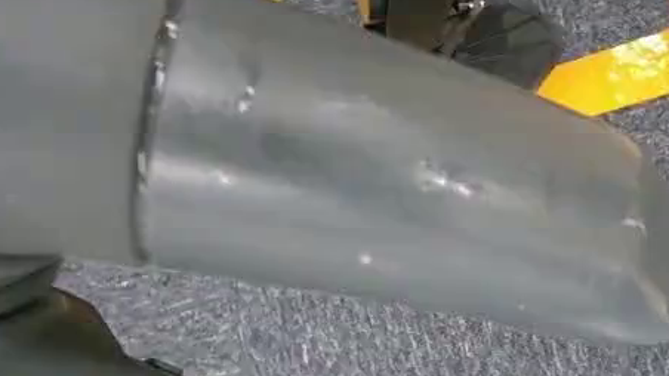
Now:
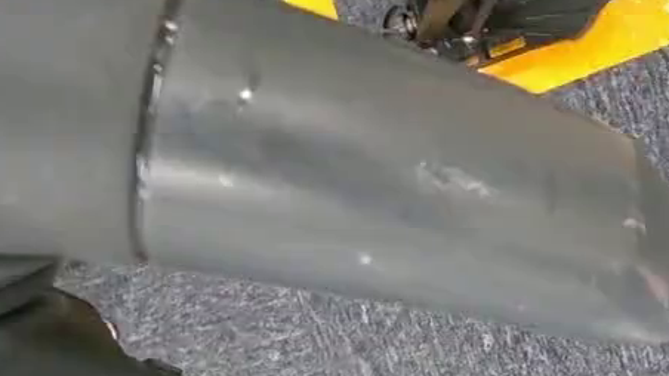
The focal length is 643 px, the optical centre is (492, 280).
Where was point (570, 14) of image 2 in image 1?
[520, 75]
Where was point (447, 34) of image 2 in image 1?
hidden
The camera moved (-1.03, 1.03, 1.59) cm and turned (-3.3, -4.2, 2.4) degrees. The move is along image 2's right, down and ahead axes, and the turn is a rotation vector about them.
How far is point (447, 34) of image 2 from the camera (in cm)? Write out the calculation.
Same point in image 1: hidden, so can't triangulate
Estimated depth ≈ 59.3 cm
